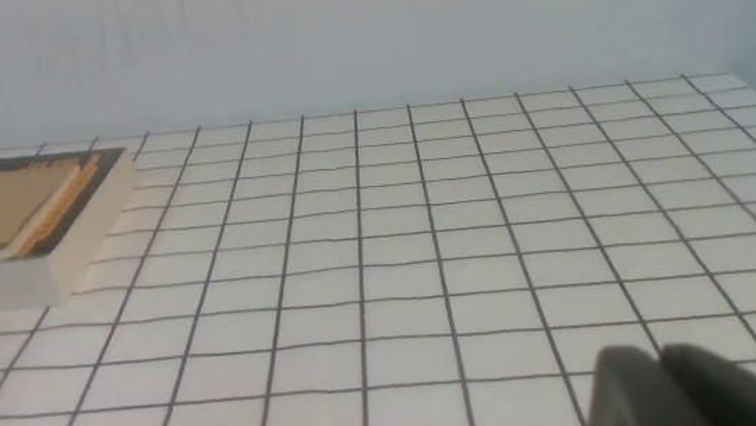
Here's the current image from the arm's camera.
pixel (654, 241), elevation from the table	0 cm.
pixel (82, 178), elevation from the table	3 cm.
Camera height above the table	25 cm.
